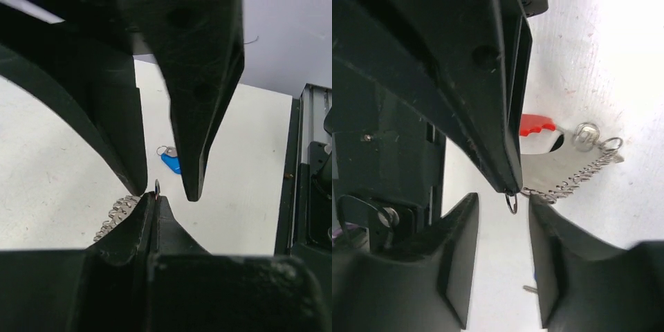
Is the point at (467, 48) out past 10 cm from the camera? Return a boolean.
false

Tell me the distance from the camera to the point at (535, 119). I need it in cm.
27.7 cm

What's the distance between the point at (535, 119) and the point at (544, 187) (cm)?
13.0 cm

Need depth of the point at (398, 146) from the camera. I need it in cm.
33.6 cm

If you measured from the camera, how much farther would the point at (398, 231) be than the point at (544, 187) (cm)?
20.3 cm

camera to the point at (494, 103) distance pls
I need it in cm.
9.2 cm

Report the depth value at the point at (564, 276). I need it in cm.
6.6 cm

